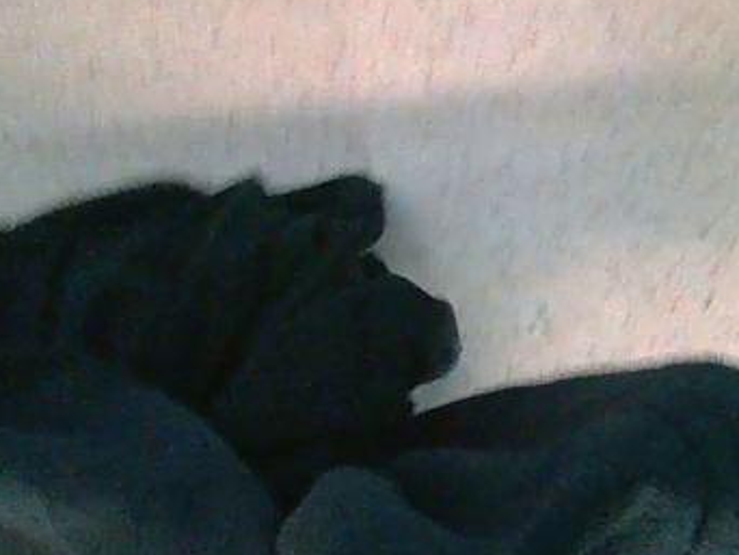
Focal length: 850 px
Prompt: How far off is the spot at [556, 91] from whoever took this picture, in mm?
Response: About 405mm from the camera.

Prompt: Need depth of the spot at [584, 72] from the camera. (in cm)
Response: 40.3cm, roughly.

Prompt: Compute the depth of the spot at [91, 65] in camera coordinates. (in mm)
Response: The camera is 517mm from the spot at [91, 65].

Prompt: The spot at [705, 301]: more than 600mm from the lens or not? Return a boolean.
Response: False

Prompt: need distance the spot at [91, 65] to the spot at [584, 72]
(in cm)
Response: roughly 28.5cm

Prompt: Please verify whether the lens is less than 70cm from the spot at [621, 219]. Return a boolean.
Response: True

